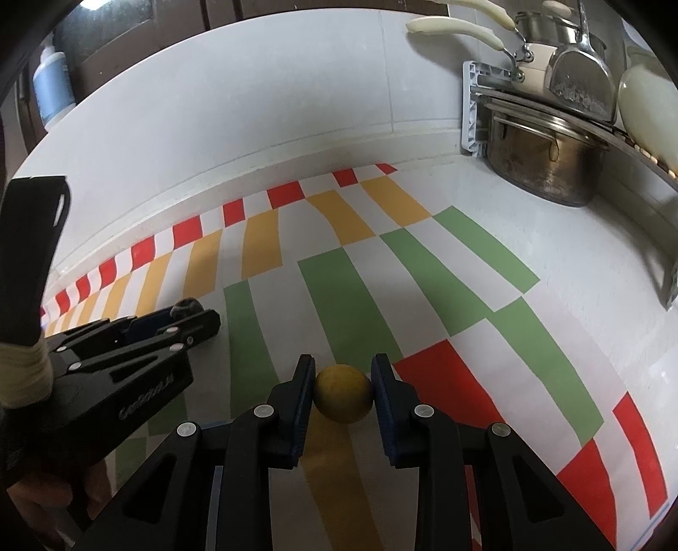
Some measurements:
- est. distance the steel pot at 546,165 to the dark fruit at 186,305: 40.4 cm
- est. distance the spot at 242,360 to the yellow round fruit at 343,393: 8.8 cm
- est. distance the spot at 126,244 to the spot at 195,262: 14.9 cm
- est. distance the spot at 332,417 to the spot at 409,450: 4.6 cm
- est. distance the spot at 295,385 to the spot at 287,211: 23.0 cm
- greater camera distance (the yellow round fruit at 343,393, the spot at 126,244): The spot at 126,244
